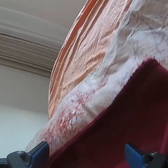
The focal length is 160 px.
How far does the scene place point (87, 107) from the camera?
0.275 metres

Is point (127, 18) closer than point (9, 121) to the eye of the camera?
Yes

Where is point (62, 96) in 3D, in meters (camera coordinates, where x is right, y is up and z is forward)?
(-0.115, -0.068, 0.886)

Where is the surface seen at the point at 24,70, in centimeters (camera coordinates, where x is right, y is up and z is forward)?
(-92.7, 23.3, 246.8)

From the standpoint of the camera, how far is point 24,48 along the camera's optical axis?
7.376ft

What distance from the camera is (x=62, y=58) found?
110.2 centimetres

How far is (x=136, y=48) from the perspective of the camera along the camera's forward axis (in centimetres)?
24.2

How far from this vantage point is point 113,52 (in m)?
0.314

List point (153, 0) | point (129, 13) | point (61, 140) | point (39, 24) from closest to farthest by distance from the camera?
point (153, 0)
point (129, 13)
point (61, 140)
point (39, 24)

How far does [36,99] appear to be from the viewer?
7.039ft

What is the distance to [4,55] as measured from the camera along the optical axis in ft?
7.451

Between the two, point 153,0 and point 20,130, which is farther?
point 20,130

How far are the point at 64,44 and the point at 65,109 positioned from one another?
2.669 feet

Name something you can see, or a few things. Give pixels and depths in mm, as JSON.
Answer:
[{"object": "orange sheet", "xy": [82, 42], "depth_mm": 842}]

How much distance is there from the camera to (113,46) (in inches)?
12.65

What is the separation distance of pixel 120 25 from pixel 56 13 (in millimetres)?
2020

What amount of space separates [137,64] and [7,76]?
2.324 m

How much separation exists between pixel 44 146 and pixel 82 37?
2.555 ft
